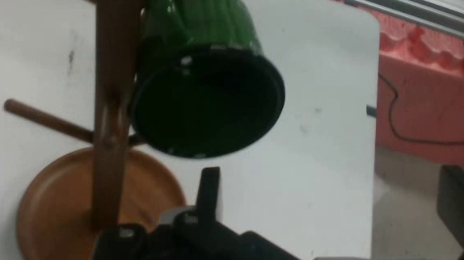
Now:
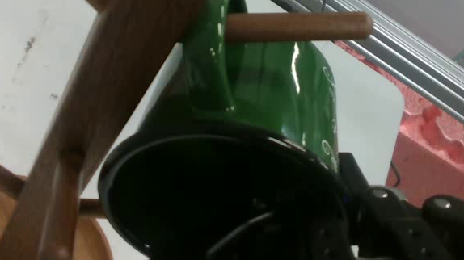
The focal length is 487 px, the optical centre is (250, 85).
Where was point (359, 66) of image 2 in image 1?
[334, 6]
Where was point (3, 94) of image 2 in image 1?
[65, 97]
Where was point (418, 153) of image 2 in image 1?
[414, 72]
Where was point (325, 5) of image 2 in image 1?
out of view
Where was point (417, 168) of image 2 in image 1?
[417, 85]
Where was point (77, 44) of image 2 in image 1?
hidden
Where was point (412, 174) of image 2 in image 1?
[414, 92]
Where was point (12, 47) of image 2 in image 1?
[58, 62]
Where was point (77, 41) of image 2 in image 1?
hidden
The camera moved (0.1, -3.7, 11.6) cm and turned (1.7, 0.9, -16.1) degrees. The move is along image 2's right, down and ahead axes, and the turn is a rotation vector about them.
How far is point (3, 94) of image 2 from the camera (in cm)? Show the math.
Same point in image 1: (65, 97)
Lens distortion: small
Corrected for the turn = (65, 97) rotated by (-1.7, -0.9, 16.1) degrees = (58, 58)
Parallax in x = 58 - 3 = 55 px
Pixels from centre = 58 - 250 = -192 px
Depth = (focal length * move right - pixels from centre * move ahead) / parallax = (487 * 0.1 - (-192) * 11.6) / 55 = (48.7 - (-2227.2)) / 55 = 2275.9 / 55 = 41.4 cm
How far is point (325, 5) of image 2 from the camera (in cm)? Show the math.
Same point in image 1: out of view, so can't triangulate
Depth by eye: about 80.9 cm
